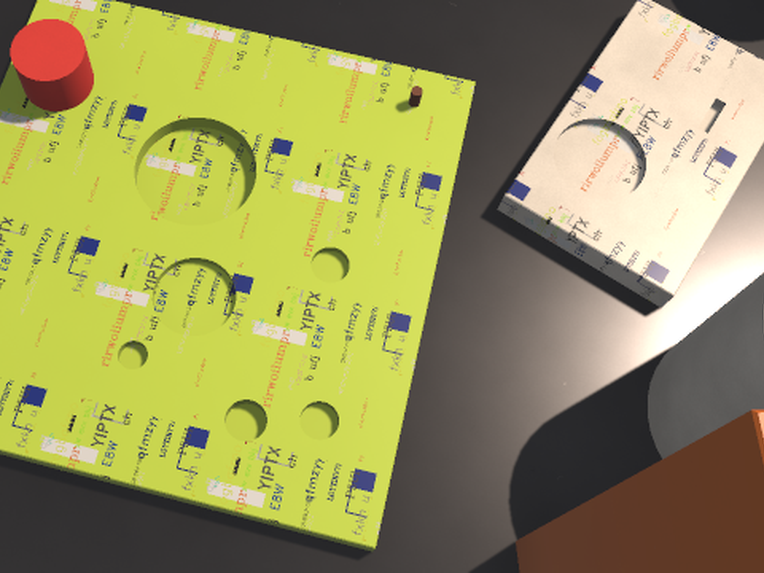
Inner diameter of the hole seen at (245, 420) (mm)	17 mm
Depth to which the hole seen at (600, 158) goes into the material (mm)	4 mm
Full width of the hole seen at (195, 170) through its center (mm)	54 mm
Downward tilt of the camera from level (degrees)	67 degrees
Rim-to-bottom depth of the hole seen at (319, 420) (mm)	5 mm
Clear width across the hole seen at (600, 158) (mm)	41 mm
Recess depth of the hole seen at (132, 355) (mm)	5 mm
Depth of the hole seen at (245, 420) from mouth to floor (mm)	7 mm
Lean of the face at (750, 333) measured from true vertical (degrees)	0 degrees
